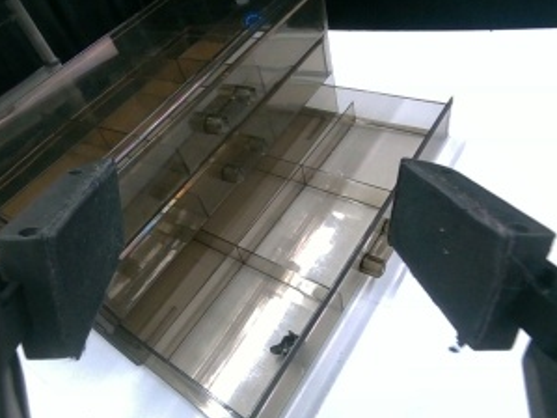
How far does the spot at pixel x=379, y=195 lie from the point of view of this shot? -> 0.258 meters
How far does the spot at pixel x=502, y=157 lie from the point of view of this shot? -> 0.262 meters
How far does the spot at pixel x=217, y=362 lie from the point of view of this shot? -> 0.204 meters
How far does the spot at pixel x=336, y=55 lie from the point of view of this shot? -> 0.392 meters
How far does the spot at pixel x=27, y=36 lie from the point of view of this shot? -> 1.387 meters
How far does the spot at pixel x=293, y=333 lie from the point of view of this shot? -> 0.197 meters
